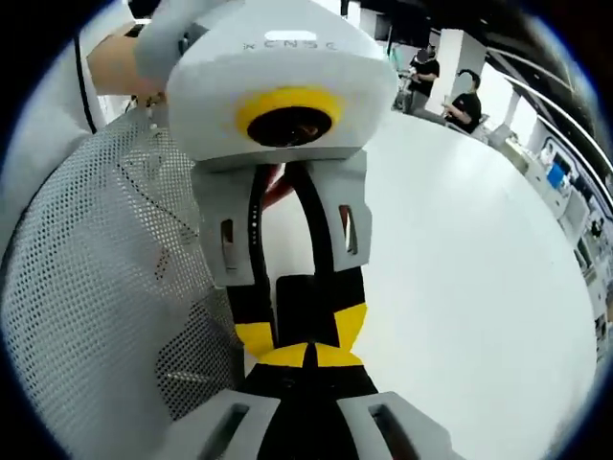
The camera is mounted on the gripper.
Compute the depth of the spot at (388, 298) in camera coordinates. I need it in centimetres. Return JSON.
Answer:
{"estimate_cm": 16.0}
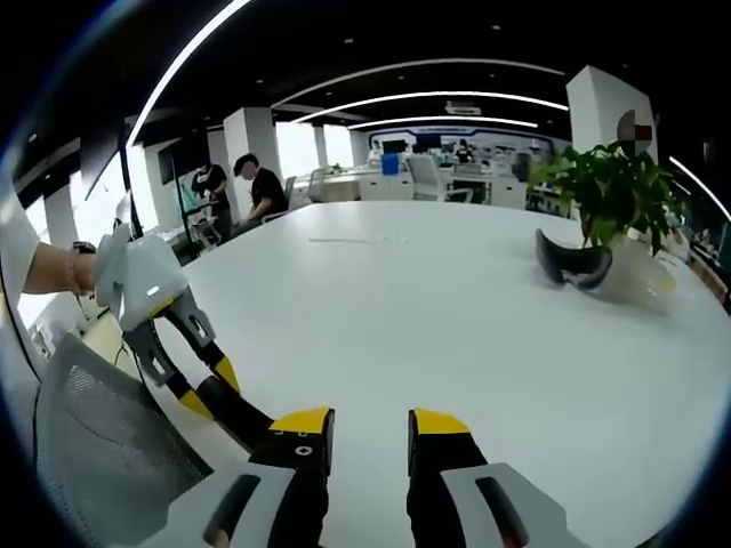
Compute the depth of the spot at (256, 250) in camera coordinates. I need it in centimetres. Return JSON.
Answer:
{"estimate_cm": 68.1}
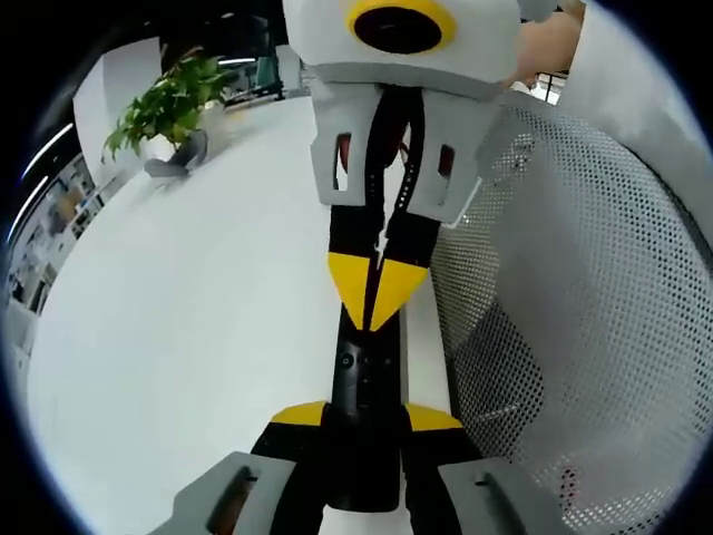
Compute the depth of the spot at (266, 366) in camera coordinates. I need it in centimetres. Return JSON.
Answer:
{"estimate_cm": 14.0}
